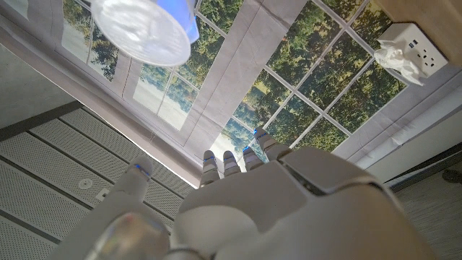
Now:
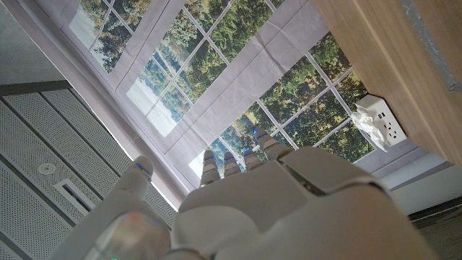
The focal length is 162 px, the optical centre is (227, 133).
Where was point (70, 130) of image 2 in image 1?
[94, 145]
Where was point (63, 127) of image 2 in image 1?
[87, 144]
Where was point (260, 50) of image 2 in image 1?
[258, 8]
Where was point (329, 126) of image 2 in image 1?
[349, 73]
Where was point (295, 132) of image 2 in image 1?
[312, 90]
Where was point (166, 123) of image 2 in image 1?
[177, 116]
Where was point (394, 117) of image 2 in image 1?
[430, 41]
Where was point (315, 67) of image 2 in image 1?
[324, 9]
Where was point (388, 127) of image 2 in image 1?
[423, 55]
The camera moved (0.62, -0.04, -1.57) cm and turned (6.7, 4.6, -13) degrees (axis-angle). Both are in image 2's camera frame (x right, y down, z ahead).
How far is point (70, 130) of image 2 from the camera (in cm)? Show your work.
In image 1: (94, 145)
Lens distortion: small
With the camera's turn undone = (94, 145) rotated by (-6.7, -4.6, 13) degrees = (69, 131)
Parallax in x = 69 - 70 = -1 px, too small to triangulate
Depth ≈ 122.8 cm
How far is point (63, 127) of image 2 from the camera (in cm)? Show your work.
In image 1: (87, 144)
Lens distortion: small
With the camera's turn undone = (87, 144) rotated by (-6.7, -4.6, 13) degrees = (61, 129)
Parallax in x = 61 - 63 = -2 px, too small to triangulate
Depth ≈ 120.6 cm
